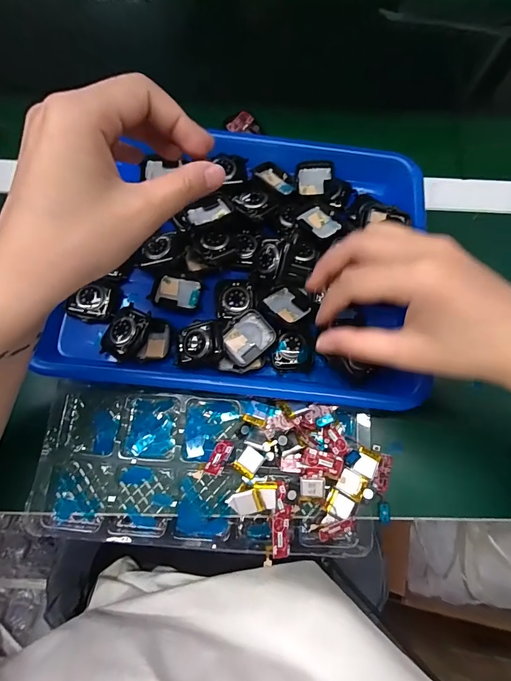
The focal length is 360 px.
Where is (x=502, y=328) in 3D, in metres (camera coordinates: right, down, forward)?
(0.126, -0.006, 0.186)

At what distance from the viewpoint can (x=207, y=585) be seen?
324mm

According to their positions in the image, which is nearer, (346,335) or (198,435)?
(346,335)

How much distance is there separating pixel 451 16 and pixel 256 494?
826 millimetres

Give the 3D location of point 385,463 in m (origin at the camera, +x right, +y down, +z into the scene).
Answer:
(0.107, 0.101, 0.299)

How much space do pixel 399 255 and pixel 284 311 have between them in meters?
0.12

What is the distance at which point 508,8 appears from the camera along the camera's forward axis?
0.62 m

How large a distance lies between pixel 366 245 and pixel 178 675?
0.29 meters

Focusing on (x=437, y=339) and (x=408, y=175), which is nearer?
(x=437, y=339)

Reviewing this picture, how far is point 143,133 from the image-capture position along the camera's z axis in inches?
8.17

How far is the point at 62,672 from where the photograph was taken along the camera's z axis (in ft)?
0.72

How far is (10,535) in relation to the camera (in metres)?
0.75

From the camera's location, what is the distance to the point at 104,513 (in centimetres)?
29.0

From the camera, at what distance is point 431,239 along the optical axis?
20.0cm

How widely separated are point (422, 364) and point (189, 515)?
0.688 feet

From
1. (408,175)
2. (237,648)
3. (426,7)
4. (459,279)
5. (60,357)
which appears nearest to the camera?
(459,279)

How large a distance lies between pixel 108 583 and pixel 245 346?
0.31 m

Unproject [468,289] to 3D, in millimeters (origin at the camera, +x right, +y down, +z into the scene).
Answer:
(108, -26, 185)

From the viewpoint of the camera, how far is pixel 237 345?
1.000ft

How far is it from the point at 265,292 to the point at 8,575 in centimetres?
82.4

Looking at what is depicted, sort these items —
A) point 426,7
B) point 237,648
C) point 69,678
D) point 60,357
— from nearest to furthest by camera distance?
point 69,678 → point 237,648 → point 60,357 → point 426,7

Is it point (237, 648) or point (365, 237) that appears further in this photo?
point (237, 648)

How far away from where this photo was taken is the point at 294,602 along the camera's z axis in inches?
11.38
